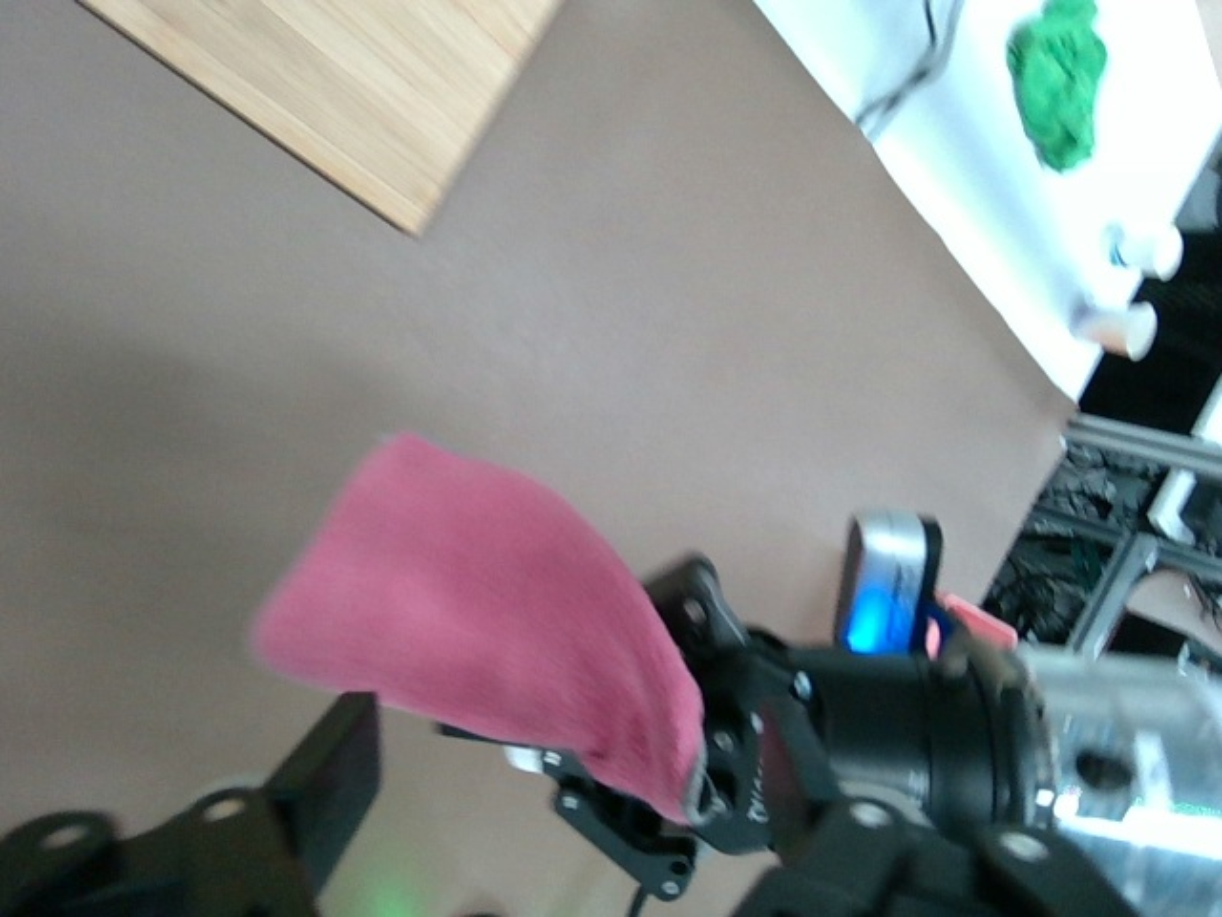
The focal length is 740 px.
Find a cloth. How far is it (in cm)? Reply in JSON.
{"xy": [478, 612], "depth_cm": 19.5}
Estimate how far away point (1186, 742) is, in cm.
19.4
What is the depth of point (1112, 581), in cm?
177.3
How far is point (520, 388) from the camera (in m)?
0.651
